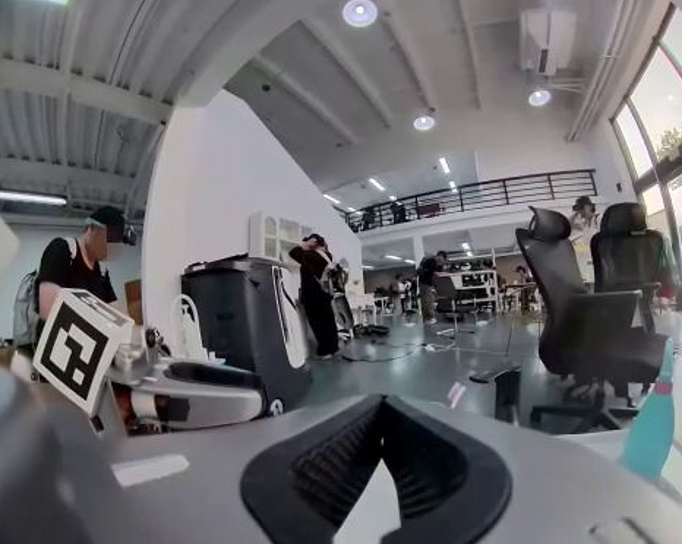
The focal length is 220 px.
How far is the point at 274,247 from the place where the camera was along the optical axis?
289.1cm

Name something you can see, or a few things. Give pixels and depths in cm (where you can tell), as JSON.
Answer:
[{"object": "faucet", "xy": [508, 394], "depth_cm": 24.6}, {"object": "blue bottle", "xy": [651, 432]}]

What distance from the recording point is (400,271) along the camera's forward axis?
303.64 inches

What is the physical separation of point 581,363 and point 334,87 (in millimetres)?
6828

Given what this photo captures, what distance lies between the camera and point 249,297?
1.314m

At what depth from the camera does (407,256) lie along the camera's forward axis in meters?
7.476

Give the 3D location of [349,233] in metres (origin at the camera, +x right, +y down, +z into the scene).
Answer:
(0.169, -0.875, 4.976)

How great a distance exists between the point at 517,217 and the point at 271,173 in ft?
17.574

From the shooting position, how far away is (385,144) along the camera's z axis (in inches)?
249.65

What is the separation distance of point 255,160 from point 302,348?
2.675 meters

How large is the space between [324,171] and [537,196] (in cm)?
657.7

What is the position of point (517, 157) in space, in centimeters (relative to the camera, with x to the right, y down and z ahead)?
(445.3, -317.4, 435.9)

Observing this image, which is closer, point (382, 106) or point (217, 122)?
point (217, 122)

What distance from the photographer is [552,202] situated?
3676 millimetres

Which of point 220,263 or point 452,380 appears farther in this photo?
point 452,380

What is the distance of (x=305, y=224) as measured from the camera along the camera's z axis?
3636mm

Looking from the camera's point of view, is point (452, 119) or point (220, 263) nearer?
point (220, 263)

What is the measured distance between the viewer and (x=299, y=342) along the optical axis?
165.8 cm
